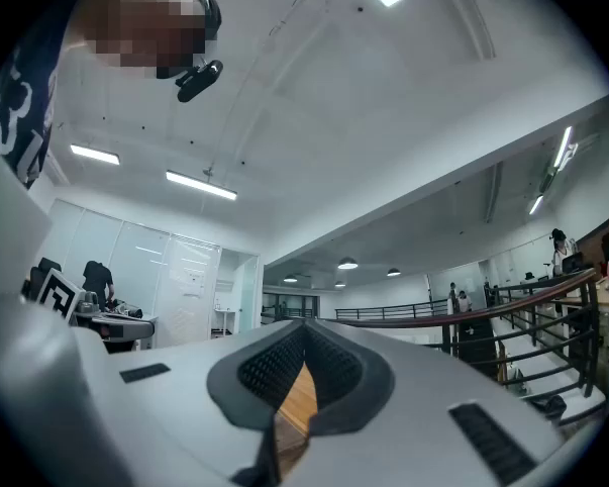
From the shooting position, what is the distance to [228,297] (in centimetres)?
520.4

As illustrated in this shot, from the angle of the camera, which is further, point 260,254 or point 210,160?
point 260,254

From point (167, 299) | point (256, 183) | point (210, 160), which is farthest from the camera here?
point (256, 183)

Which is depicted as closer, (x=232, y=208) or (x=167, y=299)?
(x=167, y=299)

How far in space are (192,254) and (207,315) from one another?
52.00 inches

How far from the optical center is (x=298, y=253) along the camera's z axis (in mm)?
2865

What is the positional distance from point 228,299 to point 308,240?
449.9cm

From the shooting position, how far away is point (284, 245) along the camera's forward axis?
3.148m

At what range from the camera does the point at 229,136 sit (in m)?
2.276

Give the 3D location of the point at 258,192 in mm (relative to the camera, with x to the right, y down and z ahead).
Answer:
(-1123, -1243, 3534)

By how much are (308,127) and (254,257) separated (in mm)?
3082

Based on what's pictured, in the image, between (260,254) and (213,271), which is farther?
(260,254)

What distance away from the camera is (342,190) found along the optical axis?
82.78 inches

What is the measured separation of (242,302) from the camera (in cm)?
372.7

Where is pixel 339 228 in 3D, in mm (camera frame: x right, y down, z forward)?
(472, -197, 2010)

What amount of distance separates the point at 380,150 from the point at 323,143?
1192mm

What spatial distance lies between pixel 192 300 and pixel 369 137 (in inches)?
165.32

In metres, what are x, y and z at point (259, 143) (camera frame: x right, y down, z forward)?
(-0.826, -1.829, 2.471)

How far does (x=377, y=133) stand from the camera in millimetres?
1765

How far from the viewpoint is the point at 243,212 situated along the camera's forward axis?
12.290 ft

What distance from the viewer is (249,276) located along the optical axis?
3733 mm

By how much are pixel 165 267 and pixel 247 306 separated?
6.672 ft

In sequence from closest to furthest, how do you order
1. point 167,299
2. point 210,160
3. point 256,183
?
point 167,299
point 210,160
point 256,183
